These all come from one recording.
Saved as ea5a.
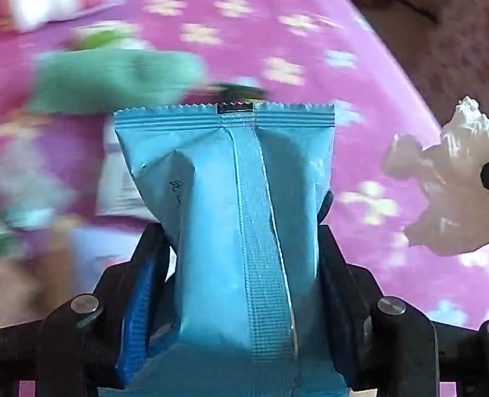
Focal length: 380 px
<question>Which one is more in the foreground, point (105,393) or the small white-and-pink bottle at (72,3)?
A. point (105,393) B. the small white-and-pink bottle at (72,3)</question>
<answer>A.</answer>
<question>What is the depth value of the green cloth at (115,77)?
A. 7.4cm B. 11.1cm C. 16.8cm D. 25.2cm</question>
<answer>D.</answer>
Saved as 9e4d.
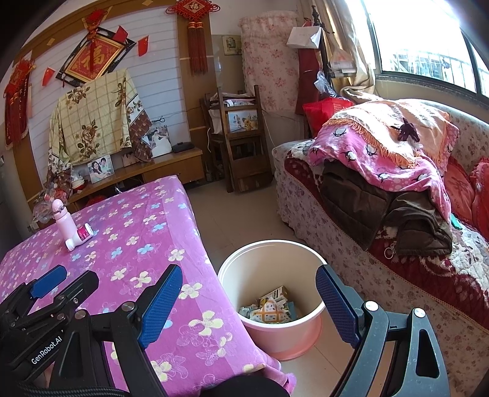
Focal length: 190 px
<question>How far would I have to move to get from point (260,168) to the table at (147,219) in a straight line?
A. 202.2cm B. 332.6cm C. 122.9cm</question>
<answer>C.</answer>
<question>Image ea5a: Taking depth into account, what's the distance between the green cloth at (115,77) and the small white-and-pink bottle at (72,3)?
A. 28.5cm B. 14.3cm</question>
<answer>B.</answer>
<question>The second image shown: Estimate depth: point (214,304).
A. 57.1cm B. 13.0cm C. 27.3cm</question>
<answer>C.</answer>
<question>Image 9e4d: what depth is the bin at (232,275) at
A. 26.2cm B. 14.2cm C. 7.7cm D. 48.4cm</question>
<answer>D.</answer>
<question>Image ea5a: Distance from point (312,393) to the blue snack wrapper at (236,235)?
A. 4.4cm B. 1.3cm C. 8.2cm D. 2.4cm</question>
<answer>A.</answer>
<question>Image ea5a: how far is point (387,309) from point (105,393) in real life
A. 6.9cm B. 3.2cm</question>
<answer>A.</answer>
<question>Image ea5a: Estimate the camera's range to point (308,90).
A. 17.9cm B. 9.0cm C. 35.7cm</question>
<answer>C.</answer>
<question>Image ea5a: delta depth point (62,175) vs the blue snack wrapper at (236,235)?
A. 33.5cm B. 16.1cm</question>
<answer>B.</answer>
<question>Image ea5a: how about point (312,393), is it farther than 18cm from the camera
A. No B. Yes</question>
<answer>A.</answer>
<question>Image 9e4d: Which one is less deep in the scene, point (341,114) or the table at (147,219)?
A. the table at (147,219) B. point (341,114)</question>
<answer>A.</answer>
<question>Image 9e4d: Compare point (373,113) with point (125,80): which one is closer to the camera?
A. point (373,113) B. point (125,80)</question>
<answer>A.</answer>
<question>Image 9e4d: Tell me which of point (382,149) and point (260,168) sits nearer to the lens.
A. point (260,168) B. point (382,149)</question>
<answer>B.</answer>
